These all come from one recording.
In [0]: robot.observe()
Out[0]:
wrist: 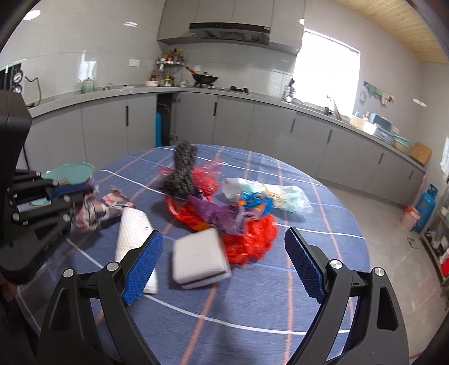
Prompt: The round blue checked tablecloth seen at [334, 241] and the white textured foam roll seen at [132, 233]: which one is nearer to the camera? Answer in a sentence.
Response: Checking the round blue checked tablecloth seen at [334, 241] against the white textured foam roll seen at [132, 233], the one with less depth is the white textured foam roll.

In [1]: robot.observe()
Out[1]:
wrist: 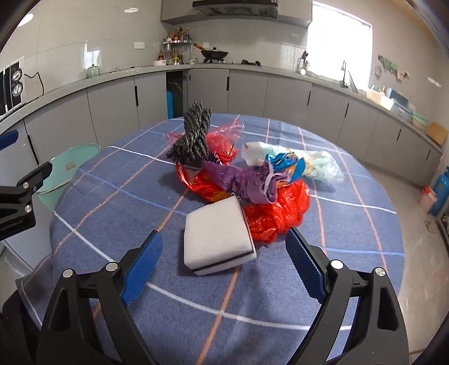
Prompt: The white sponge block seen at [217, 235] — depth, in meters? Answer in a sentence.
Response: The camera sees the white sponge block seen at [217, 235] at a depth of 0.13 metres.

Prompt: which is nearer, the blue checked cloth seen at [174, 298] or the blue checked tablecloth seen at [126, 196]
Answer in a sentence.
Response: For the blue checked cloth seen at [174, 298] versus the blue checked tablecloth seen at [126, 196], closer to the camera is the blue checked cloth.

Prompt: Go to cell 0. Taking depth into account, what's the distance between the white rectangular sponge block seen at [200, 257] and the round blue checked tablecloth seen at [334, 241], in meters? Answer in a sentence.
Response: The 3D distance between the white rectangular sponge block seen at [200, 257] and the round blue checked tablecloth seen at [334, 241] comes to 0.23 metres.

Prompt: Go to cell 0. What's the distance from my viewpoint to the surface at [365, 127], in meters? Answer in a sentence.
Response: The surface at [365, 127] is at a depth of 1.41 metres.

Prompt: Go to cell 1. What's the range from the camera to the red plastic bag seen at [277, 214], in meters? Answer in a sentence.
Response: The red plastic bag seen at [277, 214] appears at a camera distance of 0.15 metres.

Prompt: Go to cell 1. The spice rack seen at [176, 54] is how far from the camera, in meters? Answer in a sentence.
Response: The spice rack seen at [176, 54] is at a depth of 1.81 metres.

